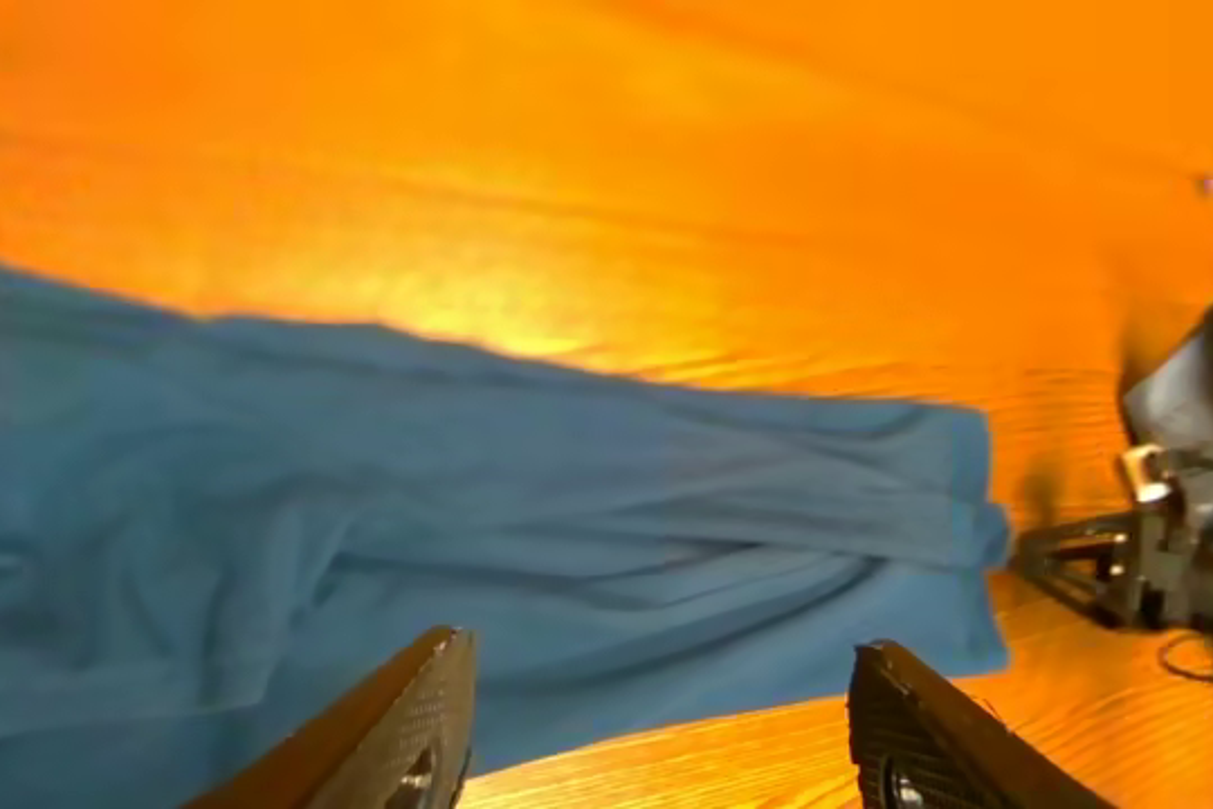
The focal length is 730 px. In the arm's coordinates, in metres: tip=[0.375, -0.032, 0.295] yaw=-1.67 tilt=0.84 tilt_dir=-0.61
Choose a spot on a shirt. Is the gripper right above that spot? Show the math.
Shirt: at (396, 517)
Where the gripper would land: (368, 607)
Offset right in the image ≈ 0.009 m
Offset up in the image ≈ 0.041 m
Image right, in the arm's axes = (cos(yaw), sin(yaw)) = (cos(-1.67), sin(-1.67)) = (-0.099, -0.995)
Image up, in the arm's axes = (-sin(yaw), cos(yaw)) = (0.995, -0.099)
Move = offset right * image right + offset up * image up = 0.009 * (-0.099, -0.995) + 0.041 * (0.995, -0.099) = (0.040, -0.013) m
New position = tip + move = (0.375, -0.032) + (0.040, -0.013) = (0.415, -0.045) m
Length of the move = sqrt(0.040^2 + (-0.013)^2) = 0.042 m
Lined up (within 0.02 m)? 0.042 >= 0.02, so no
